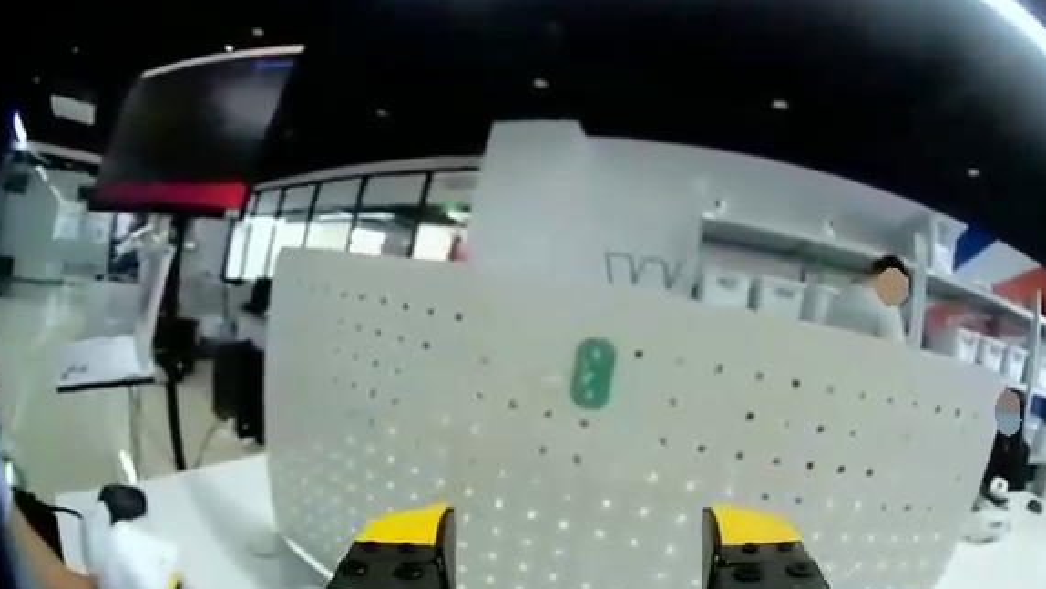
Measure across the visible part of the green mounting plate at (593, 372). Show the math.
Real size ≈ 4.7 cm
Edges: (586, 409), (598, 337)
Size in pixels = √((598 - 586)² + (409 - 337)²) = 73 px
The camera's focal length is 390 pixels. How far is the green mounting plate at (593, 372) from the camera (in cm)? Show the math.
Depth = focal length × real size / size in pixels = 390 × 4.7 / 73 = 25.1 cm
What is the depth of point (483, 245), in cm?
283.4
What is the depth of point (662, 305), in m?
0.233
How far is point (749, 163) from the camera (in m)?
2.490
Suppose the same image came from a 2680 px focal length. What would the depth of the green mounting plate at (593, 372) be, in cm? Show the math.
Depth = focal length × real size / size in pixels = 2680 × 4.7 / 73 = 172.5 cm
